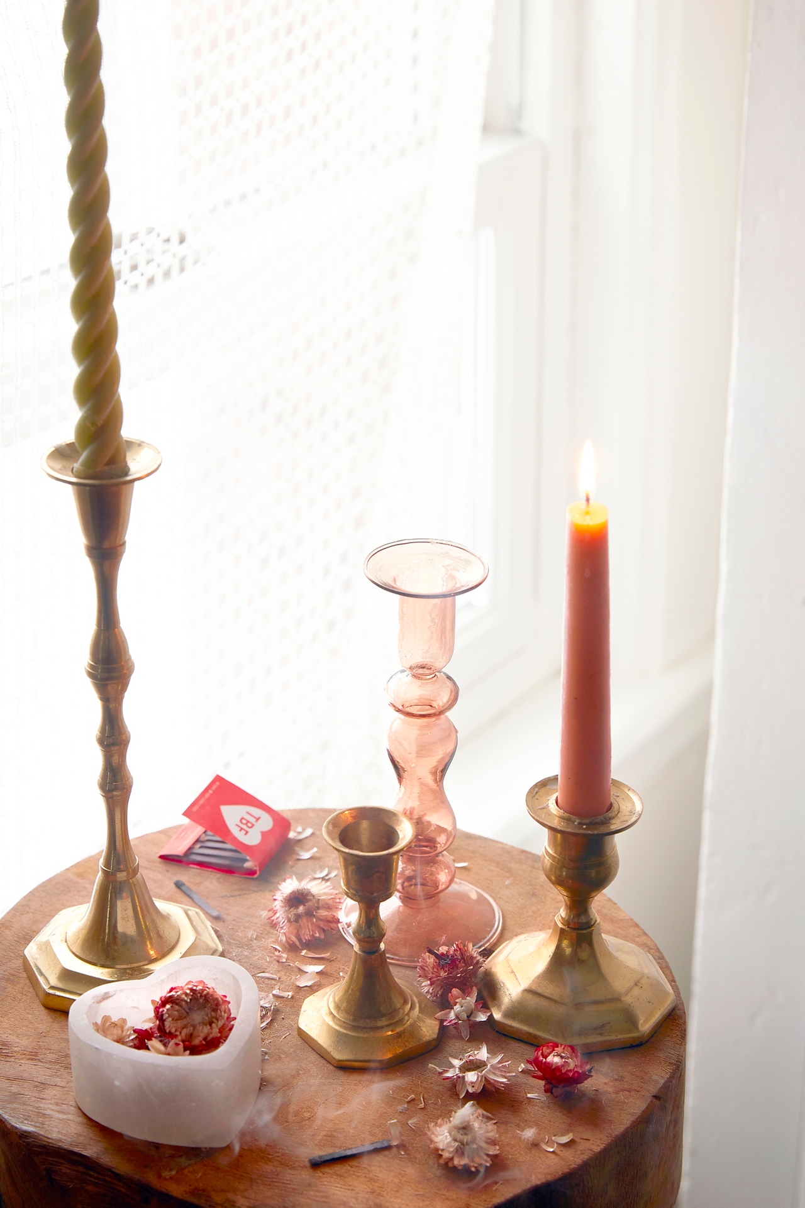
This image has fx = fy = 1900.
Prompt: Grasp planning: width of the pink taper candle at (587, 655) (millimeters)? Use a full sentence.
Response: In reality, the pink taper candle at (587, 655) is 18 millimeters wide.

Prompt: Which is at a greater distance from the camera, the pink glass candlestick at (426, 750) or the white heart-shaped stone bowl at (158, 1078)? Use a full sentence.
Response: Of the pink glass candlestick at (426, 750) and the white heart-shaped stone bowl at (158, 1078), the one sitting further away is the pink glass candlestick.

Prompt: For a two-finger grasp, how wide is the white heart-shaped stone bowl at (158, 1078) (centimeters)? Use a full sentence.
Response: The real-world width of the white heart-shaped stone bowl at (158, 1078) is close to 7.6 centimeters.

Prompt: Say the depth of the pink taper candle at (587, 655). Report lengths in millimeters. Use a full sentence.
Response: The distance between the lens and the pink taper candle at (587, 655) is 795 millimeters.

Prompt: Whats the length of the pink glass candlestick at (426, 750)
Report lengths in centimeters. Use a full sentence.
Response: A ruler laid along the pink glass candlestick at (426, 750) would read about 19.9 centimeters.

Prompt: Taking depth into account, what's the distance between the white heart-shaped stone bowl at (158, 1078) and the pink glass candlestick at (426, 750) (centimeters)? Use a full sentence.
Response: A string stretched from the white heart-shaped stone bowl at (158, 1078) to the pink glass candlestick at (426, 750) would measure 20.4 centimeters.

